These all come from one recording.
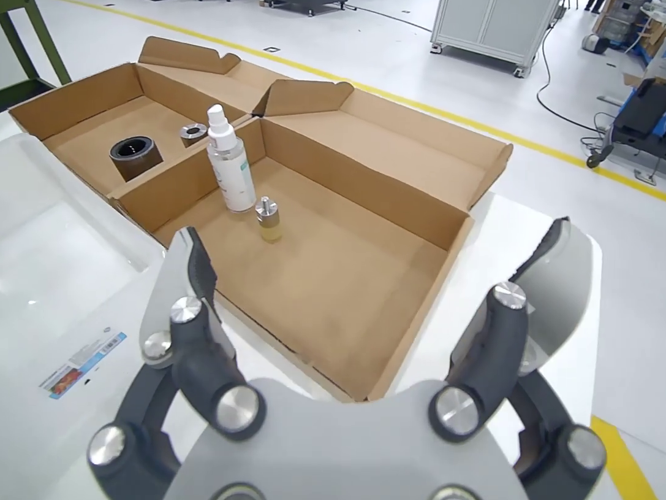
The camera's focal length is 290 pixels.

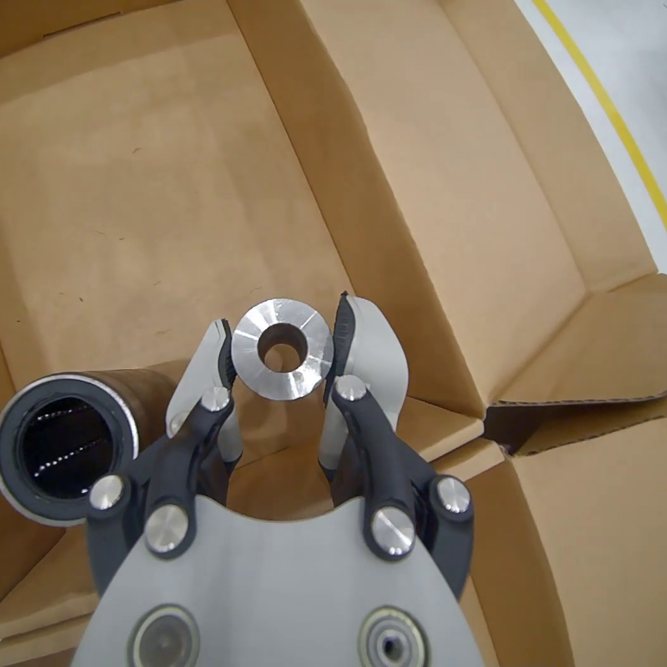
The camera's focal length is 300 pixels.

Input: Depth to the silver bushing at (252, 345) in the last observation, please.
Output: About 111 millimeters
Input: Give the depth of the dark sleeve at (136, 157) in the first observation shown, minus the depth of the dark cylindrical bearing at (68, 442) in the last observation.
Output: 237 millimeters
